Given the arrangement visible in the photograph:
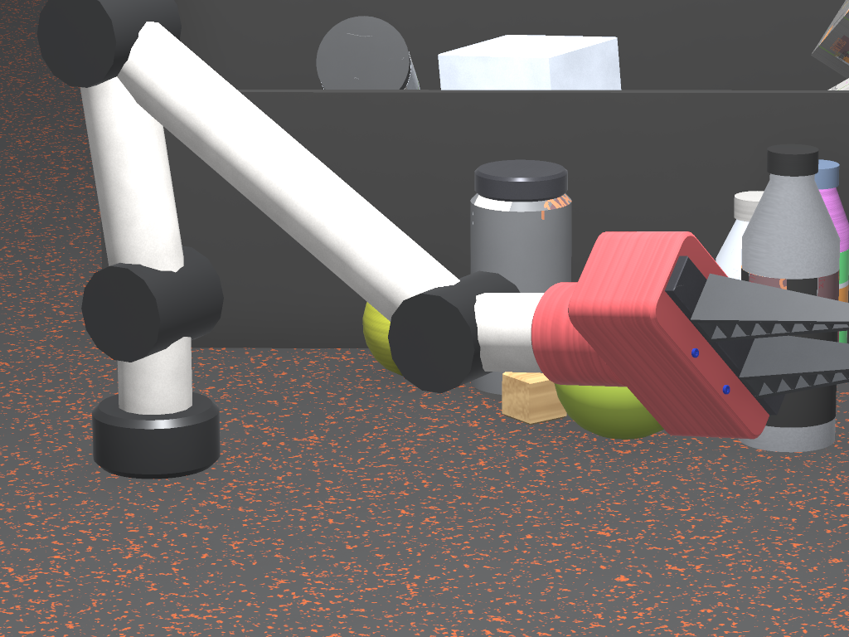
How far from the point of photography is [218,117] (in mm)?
1928

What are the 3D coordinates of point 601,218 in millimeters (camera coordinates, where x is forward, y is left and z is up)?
(2231, -114, 65)

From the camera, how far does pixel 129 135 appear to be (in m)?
1.95

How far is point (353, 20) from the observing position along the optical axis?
2.29 metres

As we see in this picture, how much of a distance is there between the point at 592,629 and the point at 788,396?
13.15 inches

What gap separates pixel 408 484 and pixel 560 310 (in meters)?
0.18

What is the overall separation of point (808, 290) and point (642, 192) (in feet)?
0.81

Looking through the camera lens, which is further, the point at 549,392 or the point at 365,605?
the point at 549,392

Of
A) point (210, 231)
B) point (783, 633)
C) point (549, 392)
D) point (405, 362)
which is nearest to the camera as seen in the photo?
point (783, 633)

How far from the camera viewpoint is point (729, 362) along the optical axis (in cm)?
180.0

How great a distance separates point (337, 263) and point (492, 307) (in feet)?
0.31

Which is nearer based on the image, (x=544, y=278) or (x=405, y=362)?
(x=405, y=362)

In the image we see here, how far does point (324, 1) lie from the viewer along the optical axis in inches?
102.24

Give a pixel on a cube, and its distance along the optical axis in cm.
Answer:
(531, 398), 207.7 cm

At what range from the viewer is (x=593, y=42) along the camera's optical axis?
7.840 feet

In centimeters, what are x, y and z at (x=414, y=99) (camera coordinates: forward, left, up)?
(221.6, 0.6, 14.1)

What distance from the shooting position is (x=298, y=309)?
225.3 cm

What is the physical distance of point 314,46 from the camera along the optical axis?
260.6cm
